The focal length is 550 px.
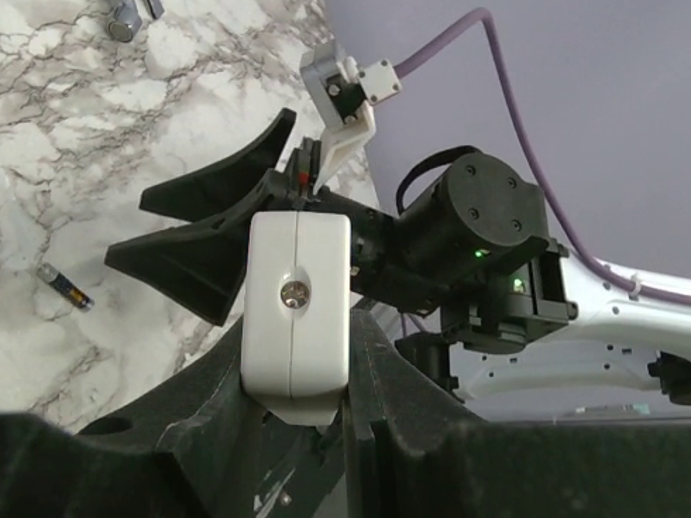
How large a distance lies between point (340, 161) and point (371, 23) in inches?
23.51

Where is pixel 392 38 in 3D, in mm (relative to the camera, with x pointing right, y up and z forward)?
(71, 330, 825)

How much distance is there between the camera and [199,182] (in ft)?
1.219

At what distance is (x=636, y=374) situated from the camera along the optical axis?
50.5cm

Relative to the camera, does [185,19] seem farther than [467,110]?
No

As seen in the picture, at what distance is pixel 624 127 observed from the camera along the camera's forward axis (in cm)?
74.4

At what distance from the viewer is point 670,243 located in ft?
2.510

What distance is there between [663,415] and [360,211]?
69.0 cm

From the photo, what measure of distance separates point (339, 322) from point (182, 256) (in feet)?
0.780

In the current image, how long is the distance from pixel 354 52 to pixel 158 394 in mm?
835

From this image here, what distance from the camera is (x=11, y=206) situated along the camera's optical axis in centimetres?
34.0

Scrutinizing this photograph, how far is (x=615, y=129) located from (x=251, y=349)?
2.558 ft

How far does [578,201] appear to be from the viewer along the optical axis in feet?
2.604

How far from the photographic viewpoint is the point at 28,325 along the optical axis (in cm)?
33.8

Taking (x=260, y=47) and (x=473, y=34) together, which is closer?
(x=260, y=47)

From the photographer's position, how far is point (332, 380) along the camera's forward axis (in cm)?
9.7

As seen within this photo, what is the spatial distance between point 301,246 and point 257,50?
585 millimetres

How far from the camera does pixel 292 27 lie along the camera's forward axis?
28.12 inches

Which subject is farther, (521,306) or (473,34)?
(473,34)

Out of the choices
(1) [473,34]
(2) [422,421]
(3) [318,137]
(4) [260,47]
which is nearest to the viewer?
(2) [422,421]

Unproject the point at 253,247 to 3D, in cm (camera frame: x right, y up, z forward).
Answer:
(-1.7, 0.2, 10.4)

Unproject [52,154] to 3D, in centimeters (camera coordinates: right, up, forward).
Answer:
(-20.1, 7.2, 37.1)

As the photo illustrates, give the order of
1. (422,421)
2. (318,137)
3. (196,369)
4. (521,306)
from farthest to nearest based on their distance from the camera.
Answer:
(318,137) → (521,306) → (196,369) → (422,421)
